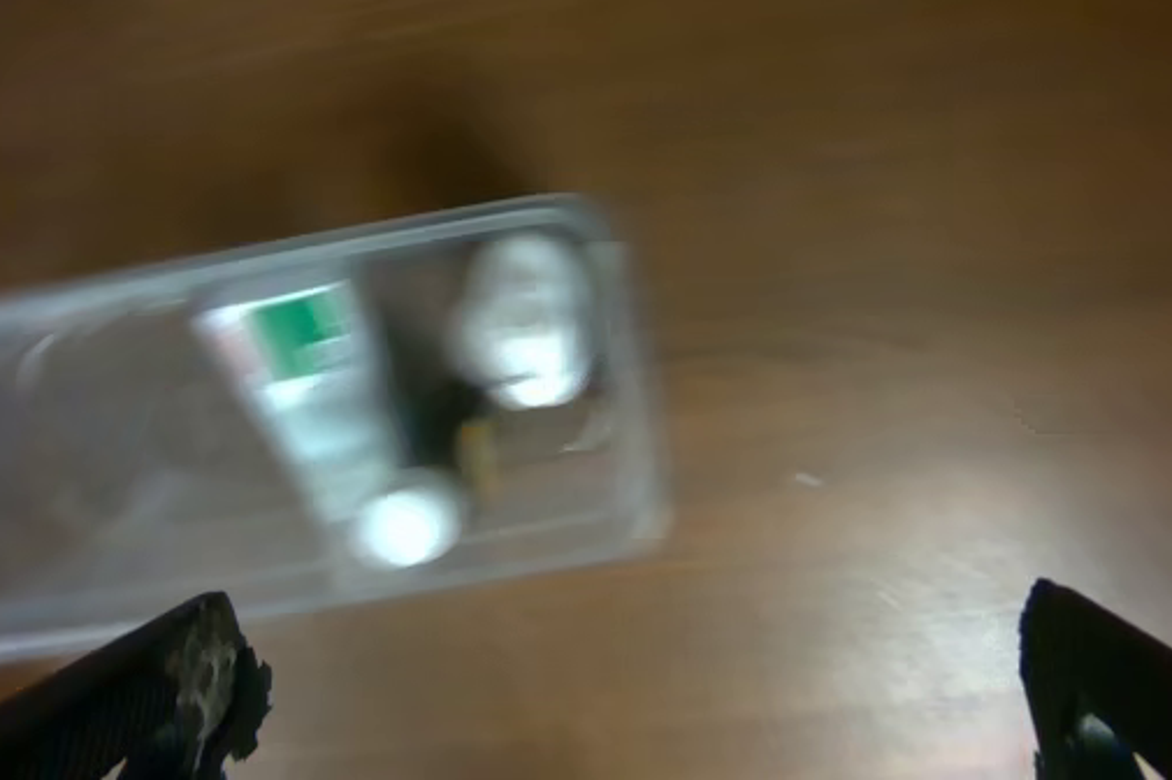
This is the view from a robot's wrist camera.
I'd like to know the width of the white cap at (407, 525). 2.7 centimetres.
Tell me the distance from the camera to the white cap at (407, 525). 25.9 centimetres.
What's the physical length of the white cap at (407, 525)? 4.2 centimetres.
